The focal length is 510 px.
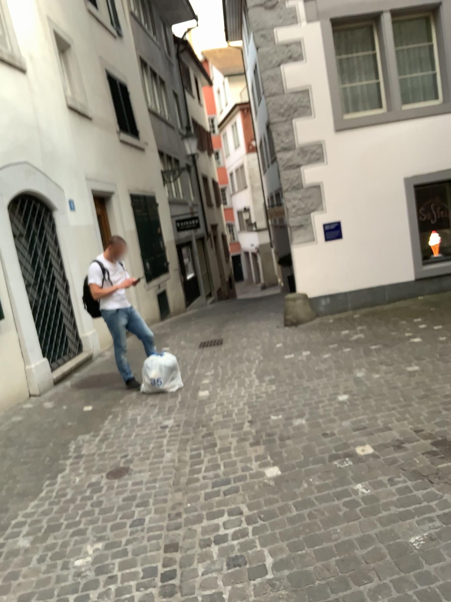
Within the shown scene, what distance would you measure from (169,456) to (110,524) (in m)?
0.82

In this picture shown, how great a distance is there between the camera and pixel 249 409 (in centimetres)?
428

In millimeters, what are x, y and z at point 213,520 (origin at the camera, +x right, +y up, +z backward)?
(-68, -1187, -2736)

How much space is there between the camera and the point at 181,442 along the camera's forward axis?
388 cm

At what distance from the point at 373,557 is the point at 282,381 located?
2.70 metres

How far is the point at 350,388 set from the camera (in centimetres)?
426

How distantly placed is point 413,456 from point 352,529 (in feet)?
2.38

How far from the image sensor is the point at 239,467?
10.7 feet

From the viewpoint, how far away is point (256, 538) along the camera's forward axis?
2.50 meters

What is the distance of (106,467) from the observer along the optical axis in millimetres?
3631

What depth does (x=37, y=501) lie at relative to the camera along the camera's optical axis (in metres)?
3.29

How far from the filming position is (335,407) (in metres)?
3.91

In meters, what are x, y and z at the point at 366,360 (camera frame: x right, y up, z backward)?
(1.37, -0.59, -4.95)

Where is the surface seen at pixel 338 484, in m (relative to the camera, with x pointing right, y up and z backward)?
(0.62, -1.02, -2.80)

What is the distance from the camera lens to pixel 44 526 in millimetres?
2965
